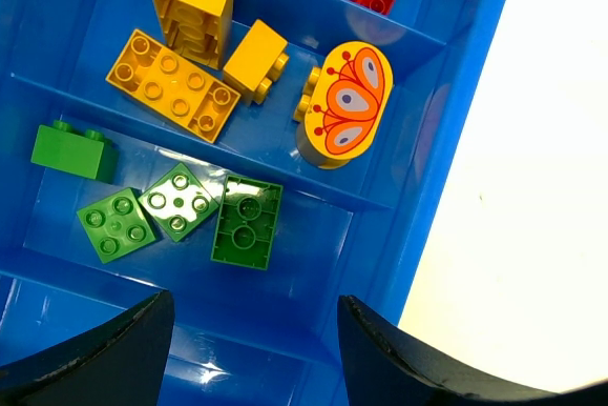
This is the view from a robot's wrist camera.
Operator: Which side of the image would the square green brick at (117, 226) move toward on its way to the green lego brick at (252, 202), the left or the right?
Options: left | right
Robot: right
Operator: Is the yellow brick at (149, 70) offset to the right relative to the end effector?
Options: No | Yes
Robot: No
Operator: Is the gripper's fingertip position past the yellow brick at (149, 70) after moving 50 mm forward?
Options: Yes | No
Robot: No
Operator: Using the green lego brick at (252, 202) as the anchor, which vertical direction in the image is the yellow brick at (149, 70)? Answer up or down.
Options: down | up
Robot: up
